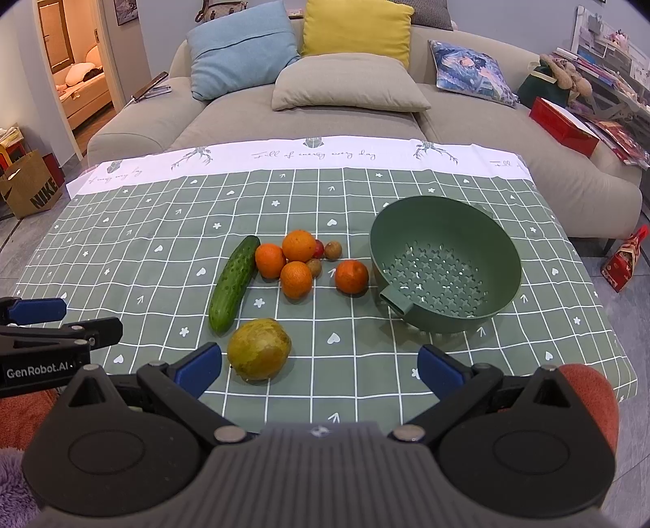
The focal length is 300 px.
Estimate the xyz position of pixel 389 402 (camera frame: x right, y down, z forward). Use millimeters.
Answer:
(73, 136, 295)

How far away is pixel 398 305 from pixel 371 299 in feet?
0.34

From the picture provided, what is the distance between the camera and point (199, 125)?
2.630 feet

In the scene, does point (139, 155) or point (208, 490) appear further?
point (139, 155)

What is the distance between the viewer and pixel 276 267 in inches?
15.43

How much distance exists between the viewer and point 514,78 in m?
0.99

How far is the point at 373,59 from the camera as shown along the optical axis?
2.796 feet

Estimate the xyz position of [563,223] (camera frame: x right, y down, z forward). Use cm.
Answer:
(83.4, -17.0, 78.9)

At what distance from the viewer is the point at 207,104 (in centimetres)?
98.9

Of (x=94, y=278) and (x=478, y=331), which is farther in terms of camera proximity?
(x=94, y=278)

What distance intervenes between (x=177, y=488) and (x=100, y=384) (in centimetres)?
4.4

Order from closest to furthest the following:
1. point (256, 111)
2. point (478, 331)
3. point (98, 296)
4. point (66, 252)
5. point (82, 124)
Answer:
point (478, 331)
point (98, 296)
point (66, 252)
point (256, 111)
point (82, 124)

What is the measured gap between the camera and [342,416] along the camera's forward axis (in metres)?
0.29

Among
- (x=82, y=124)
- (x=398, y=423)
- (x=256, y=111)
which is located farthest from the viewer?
(x=82, y=124)

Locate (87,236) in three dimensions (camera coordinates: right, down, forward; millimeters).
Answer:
(-482, -77, 491)

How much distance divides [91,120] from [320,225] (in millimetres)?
3821

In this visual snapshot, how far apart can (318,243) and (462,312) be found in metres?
0.22

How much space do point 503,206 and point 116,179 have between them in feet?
2.96

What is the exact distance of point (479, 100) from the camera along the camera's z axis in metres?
0.89

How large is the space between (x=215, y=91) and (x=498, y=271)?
3.631ft

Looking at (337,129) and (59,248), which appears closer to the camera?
(59,248)

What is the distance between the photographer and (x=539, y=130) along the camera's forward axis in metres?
0.77

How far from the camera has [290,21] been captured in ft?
3.12
